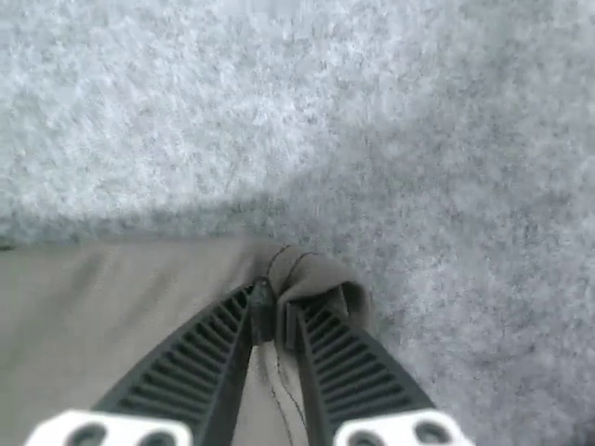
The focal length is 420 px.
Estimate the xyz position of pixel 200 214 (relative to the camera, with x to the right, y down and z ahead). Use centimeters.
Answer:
(-4.1, -0.4, 16.2)

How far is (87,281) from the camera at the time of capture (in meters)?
0.149

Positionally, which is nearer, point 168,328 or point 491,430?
point 168,328

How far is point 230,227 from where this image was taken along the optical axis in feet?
0.532

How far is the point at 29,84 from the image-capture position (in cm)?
15.8

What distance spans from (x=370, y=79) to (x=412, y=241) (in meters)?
0.063

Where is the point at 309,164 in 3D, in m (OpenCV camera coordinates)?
(0.001, -0.022, 0.159)

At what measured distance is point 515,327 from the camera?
164 mm

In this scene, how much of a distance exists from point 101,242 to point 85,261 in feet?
0.035

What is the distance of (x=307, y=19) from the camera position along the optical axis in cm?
15.3

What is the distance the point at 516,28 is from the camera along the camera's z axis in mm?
152

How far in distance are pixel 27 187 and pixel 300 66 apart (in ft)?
0.375

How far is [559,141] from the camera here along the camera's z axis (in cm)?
15.6

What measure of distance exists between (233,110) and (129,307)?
8.1cm

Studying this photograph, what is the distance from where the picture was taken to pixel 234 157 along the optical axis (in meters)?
0.159

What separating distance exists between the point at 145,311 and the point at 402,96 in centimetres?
12.1

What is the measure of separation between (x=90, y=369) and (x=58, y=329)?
19mm

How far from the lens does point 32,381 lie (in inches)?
6.03

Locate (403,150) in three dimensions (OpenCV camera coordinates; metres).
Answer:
(0.037, -0.028, 0.157)
